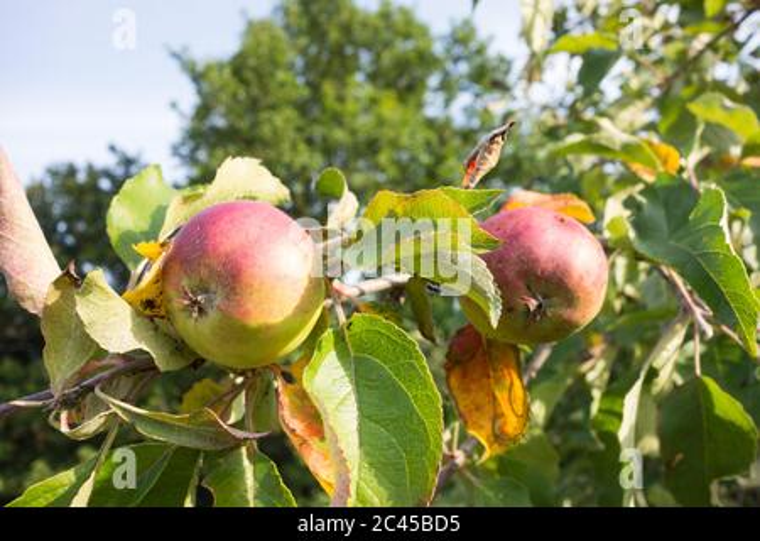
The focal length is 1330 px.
Need the farther of the twig located at (370, 284) and the green leaf located at (379, 411) from the camera. Answer: The twig
Which of the brown withered leaf located at (487, 389) and the small unripe apple located at (242, 284) is at the greater distance from the camera? Answer: The brown withered leaf
the depth at the sunlit leaf located at (181, 426)? Answer: Around 482 mm
Could a parallel gripper set to 70 mm close around the green leaf located at (379, 411)? Answer: Yes
Check whether the width of the small unripe apple located at (242, 284) is under 100 mm. Answer: Yes
